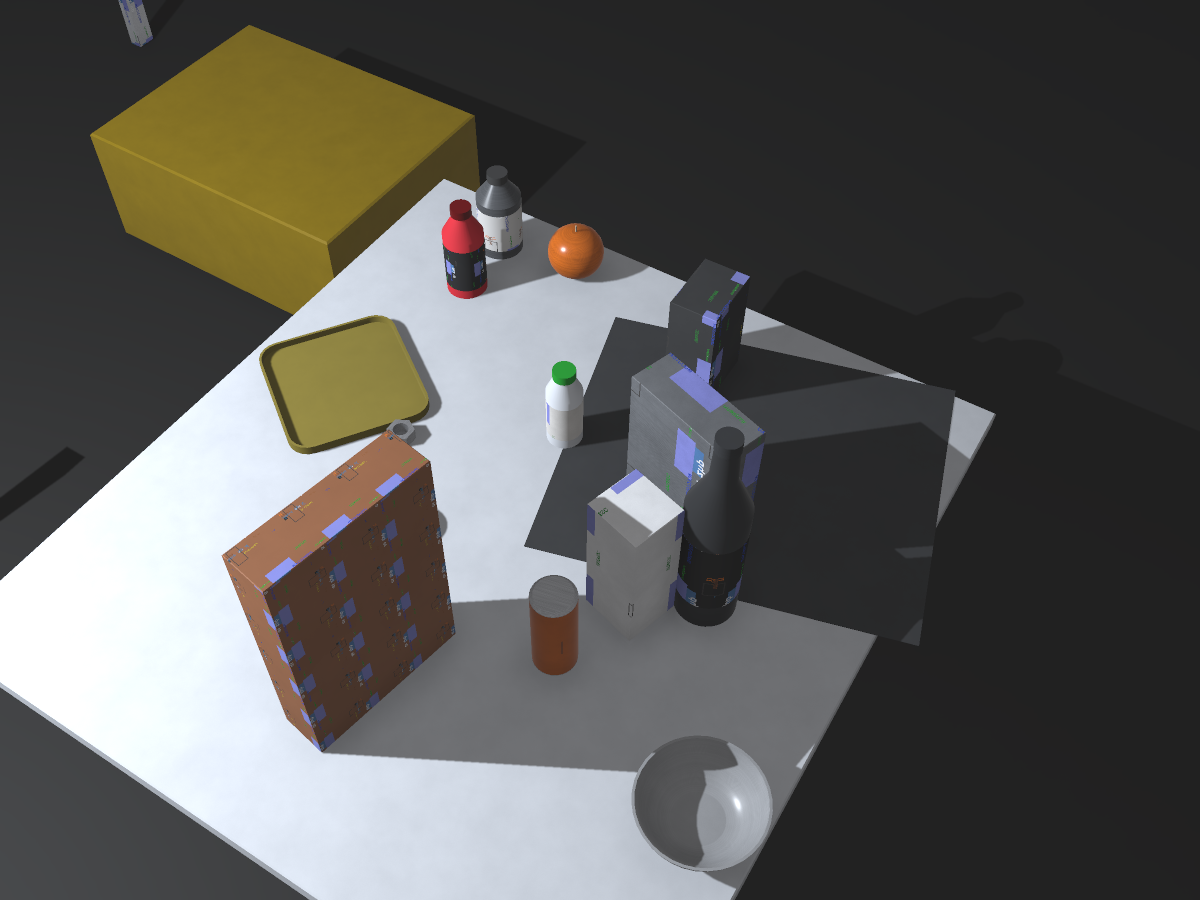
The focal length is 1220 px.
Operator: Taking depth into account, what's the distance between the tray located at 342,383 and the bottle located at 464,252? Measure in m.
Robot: 0.25 m
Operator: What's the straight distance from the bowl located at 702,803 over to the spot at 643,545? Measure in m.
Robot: 0.28 m
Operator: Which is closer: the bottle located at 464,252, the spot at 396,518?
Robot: the spot at 396,518
